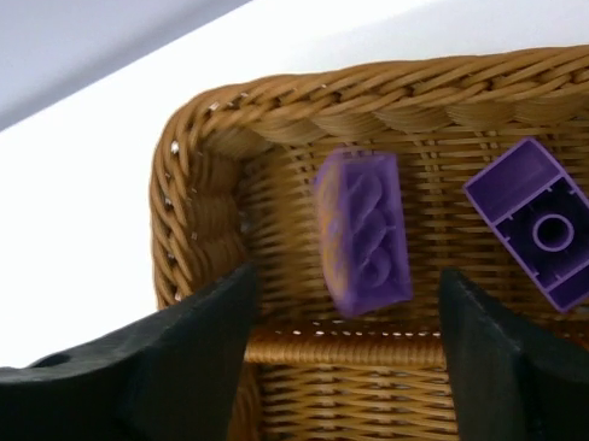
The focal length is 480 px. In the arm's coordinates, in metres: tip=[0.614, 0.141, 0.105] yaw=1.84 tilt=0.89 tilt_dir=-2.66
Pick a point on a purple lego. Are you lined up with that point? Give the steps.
Purple lego: pixel (362, 229)
Where the gripper would land if lowered vertically: (376, 265)
Error right in the image ≈ -0.006 m
Error up in the image ≈ 0.014 m
Image right, in the arm's axes = (cos(yaw), sin(yaw)) = (cos(1.84), sin(1.84)) = (-0.266, 0.964)
Image up, in the arm's axes = (-sin(yaw), cos(yaw)) = (-0.964, -0.266)
Move = error right × image right + error up × image up = -0.006 × (-0.266, 0.964) + 0.014 × (-0.964, -0.266) = (-0.012, -0.010) m
Target = tip + move = (0.614, 0.141) + (-0.012, -0.010) = (0.602, 0.131) m
Length of the move = √((-0.012)² + (-0.010)²) = 0.016 m
Lined up (within 0.02 m)? 0.016 < 0.02, so yes
